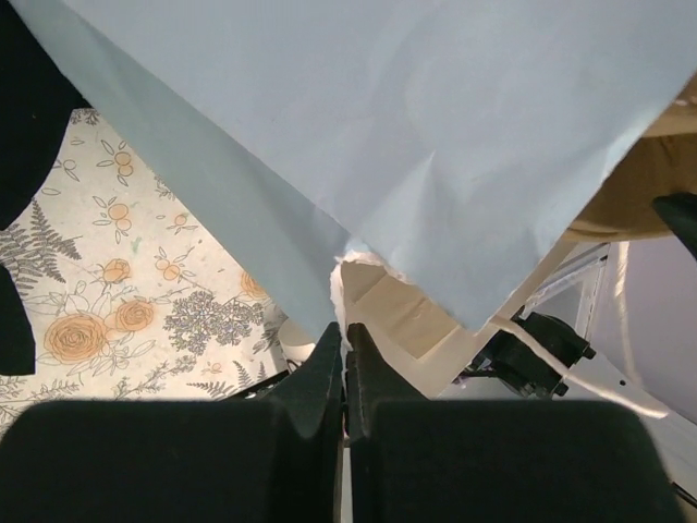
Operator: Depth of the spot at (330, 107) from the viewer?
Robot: 120mm.
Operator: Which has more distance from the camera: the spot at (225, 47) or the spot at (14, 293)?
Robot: The spot at (14, 293).
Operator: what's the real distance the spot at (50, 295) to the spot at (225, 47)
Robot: 268mm.
